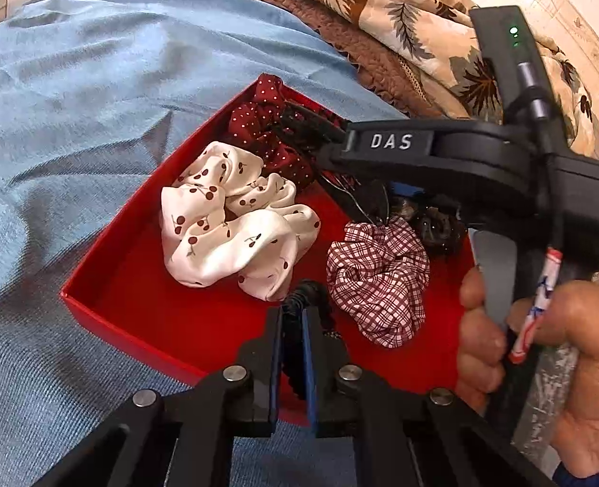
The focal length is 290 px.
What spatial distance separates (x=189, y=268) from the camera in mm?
116

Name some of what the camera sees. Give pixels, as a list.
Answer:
- black coil tie (307,291)

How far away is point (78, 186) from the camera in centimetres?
13.0

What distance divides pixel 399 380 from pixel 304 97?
232 millimetres

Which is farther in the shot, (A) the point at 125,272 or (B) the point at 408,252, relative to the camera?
(B) the point at 408,252

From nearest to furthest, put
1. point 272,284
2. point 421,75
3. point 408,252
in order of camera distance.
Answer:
point 272,284 → point 408,252 → point 421,75

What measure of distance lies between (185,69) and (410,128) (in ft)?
0.814

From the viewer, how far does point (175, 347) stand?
0.116 meters

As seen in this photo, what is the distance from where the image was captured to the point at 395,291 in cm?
15.4

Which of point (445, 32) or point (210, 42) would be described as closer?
point (210, 42)

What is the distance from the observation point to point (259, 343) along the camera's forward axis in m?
0.095

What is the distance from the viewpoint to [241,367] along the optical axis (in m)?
0.081

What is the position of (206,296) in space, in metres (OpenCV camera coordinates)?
(-0.045, 0.026, 0.135)

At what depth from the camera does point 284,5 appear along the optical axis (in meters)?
0.434

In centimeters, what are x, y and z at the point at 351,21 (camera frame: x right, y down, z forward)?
(9.2, -38.4, 39.5)

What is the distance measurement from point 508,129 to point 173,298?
15.1 cm

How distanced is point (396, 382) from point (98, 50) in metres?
0.388

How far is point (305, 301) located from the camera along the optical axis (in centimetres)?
11.9
